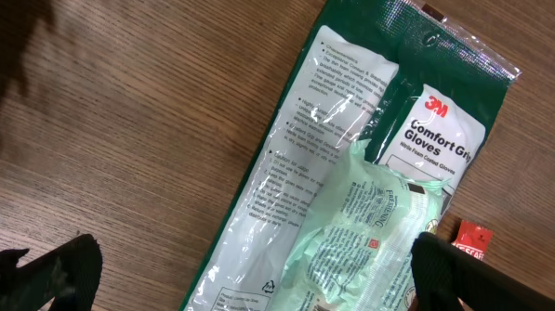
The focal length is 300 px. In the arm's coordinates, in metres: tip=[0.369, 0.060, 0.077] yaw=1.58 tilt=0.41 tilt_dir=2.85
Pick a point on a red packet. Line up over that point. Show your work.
Red packet: at (475, 236)
Going straight down, the gripper lands at: (239, 192)
Offset right in the image ≈ 0.159 m
Offset up in the image ≈ -0.033 m
Image right, in the arm's axes = (cos(yaw), sin(yaw)) = (cos(1.58), sin(1.58)) = (-0.009, 1.000)
Image up, in the arm's axes = (-sin(yaw), cos(yaw)) = (-1.000, -0.009)
Move = offset right × image right + offset up × image up = 0.159 × (-0.009, 1.000) + (-0.033) × (-1.000, -0.009) = (0.032, 0.159) m
New position = tip + move = (0.369, 0.060) + (0.032, 0.159) = (0.401, 0.219) m
Distance to move = √(0.032² + 0.159²) = 0.162 m
Lined up before the move (within 0.02 m)? 0.162 ≥ 0.02, so no
